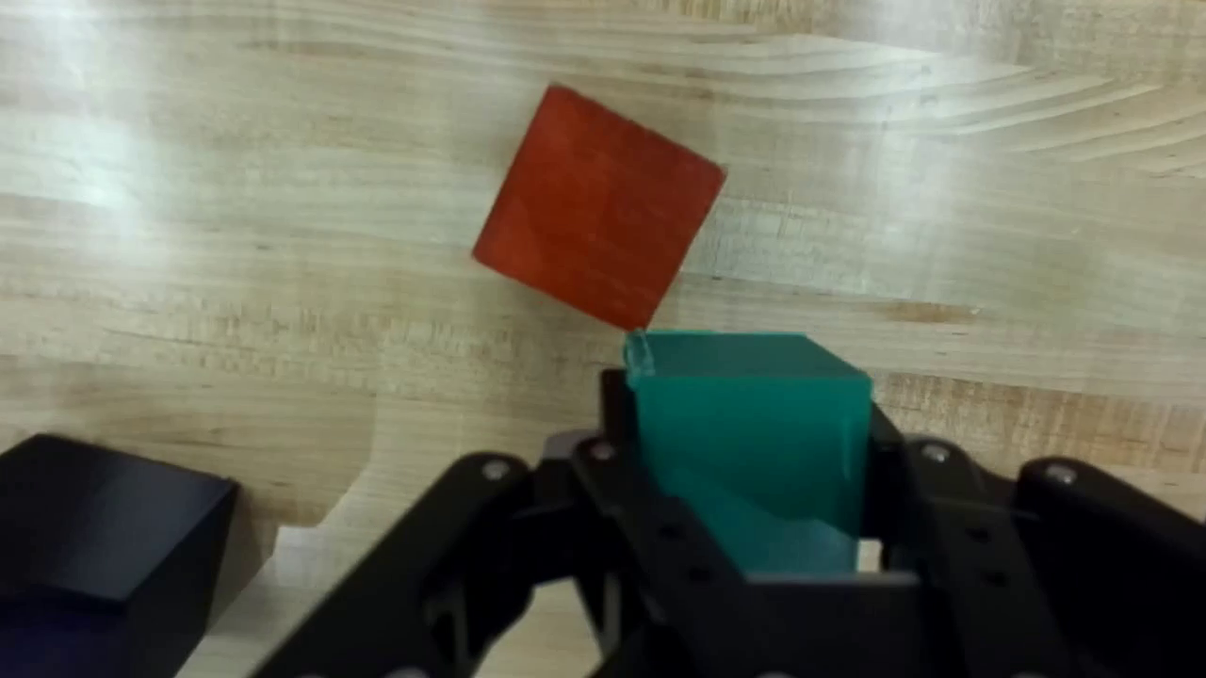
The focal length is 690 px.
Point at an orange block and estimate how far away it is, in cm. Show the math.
Pixel: (605, 201)
Endpoints: (511, 169), (684, 255)
Span in the image = √((684 − 511)² + (255 − 169)²) = 193 px
Physical span ≈ 4.8 cm
Distance from the camera = focal length × physical span / span in the image = 690 × 4.8 / 193 = 17.2 cm
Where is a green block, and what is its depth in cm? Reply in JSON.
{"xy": [751, 398], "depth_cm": 14.0}
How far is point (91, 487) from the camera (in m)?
0.217
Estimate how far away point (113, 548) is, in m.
0.196
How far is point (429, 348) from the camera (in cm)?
23.6
